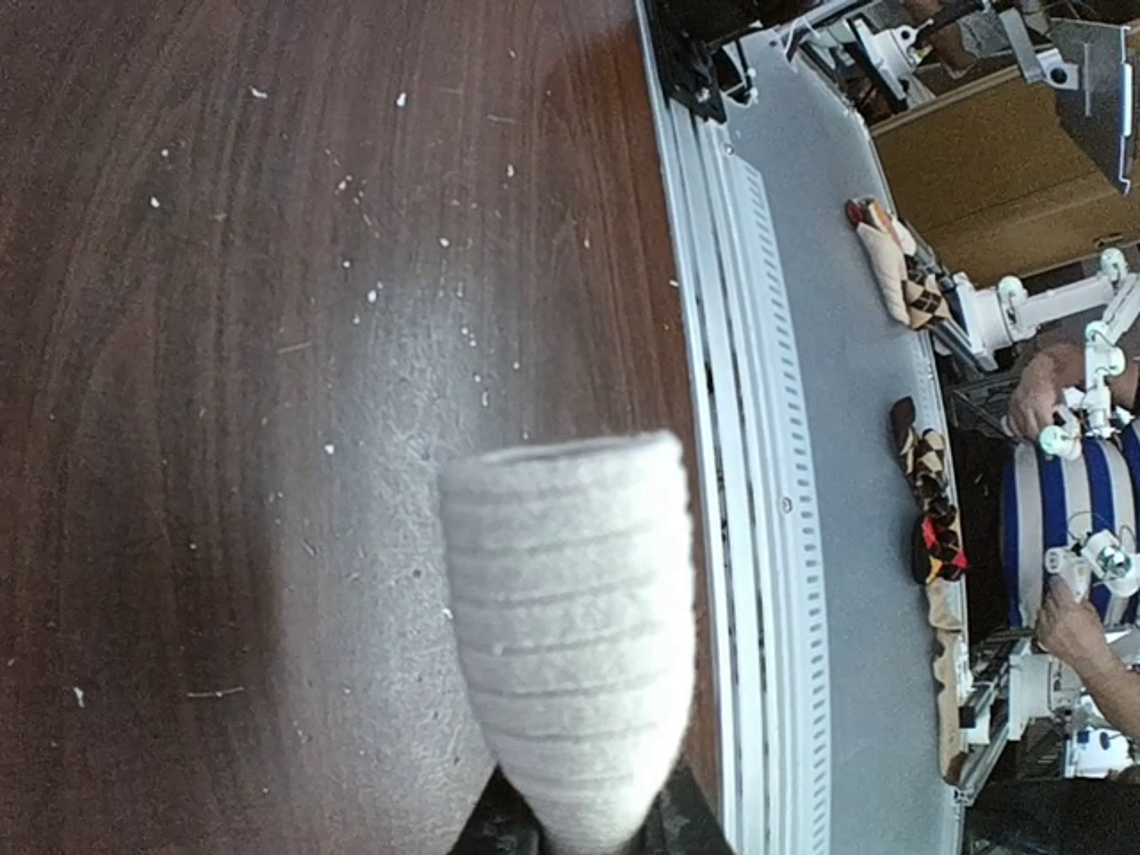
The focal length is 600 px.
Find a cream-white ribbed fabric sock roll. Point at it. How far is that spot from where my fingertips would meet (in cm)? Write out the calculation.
Where the fingertips would meet: at (592, 756), depth ≈ 9.3 cm
Cream-white ribbed fabric sock roll: at (567, 538), depth ≈ 6.3 cm
Forward = object depth - fingertip depth = 6.3 - 9.3 = -3.0 cm
Right of the fingertips ≈ -0.3 cm
Down from the fingertips ≈ -4.3 cm
Distance = sqrt(forward^2 + right^2 + down^2) = sqrt((-3.0)^2 + (-0.3)^2 + (-4.3)^2) = 5.3 cm
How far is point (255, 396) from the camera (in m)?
0.177
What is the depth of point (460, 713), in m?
0.205
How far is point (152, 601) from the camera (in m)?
0.143
